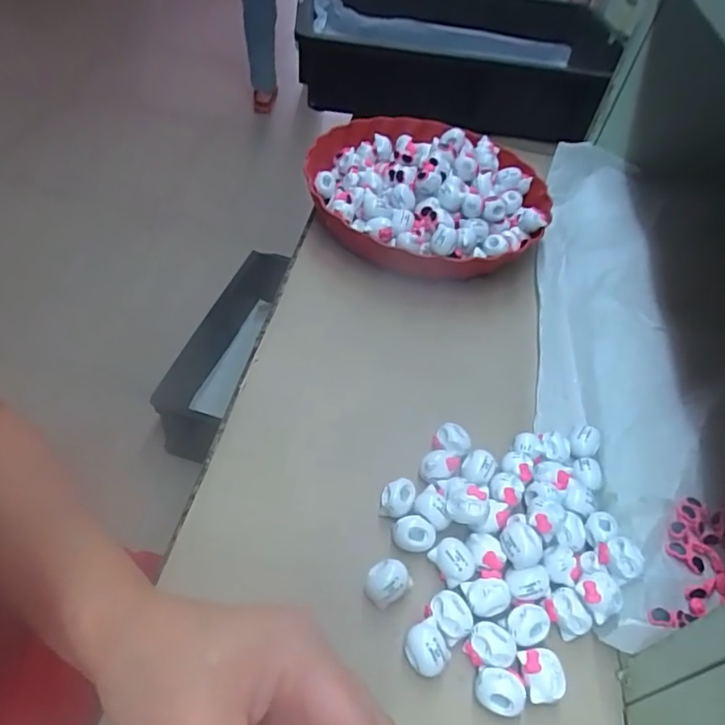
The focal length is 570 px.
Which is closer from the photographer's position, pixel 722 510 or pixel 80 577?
pixel 80 577

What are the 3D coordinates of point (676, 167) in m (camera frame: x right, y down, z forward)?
(0.335, -0.208, 0.605)

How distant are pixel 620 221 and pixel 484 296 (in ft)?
0.63

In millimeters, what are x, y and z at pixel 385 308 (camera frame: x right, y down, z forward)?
(20, -48, 503)

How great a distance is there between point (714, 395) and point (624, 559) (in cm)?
18.6

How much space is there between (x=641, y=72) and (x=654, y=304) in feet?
0.89

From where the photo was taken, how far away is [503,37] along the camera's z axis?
862mm

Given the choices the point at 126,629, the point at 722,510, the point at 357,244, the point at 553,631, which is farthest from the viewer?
the point at 357,244

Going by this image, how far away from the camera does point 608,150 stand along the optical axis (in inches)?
25.10

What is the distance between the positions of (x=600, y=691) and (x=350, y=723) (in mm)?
201

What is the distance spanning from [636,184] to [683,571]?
0.44 m

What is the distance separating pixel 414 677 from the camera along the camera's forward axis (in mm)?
315

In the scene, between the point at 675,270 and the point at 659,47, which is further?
the point at 659,47

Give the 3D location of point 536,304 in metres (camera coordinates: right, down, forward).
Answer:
(0.157, -0.052, 0.511)

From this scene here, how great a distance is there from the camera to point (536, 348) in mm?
486

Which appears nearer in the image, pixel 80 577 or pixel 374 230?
pixel 80 577

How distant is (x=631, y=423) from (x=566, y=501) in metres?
0.09

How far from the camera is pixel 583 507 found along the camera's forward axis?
1.219 feet

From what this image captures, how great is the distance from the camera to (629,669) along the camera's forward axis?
31.5 centimetres

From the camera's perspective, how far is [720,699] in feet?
0.81

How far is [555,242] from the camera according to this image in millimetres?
579

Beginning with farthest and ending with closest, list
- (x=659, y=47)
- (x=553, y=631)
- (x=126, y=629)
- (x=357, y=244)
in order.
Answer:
(x=659, y=47) → (x=357, y=244) → (x=553, y=631) → (x=126, y=629)

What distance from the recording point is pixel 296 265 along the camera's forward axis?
1.698 ft
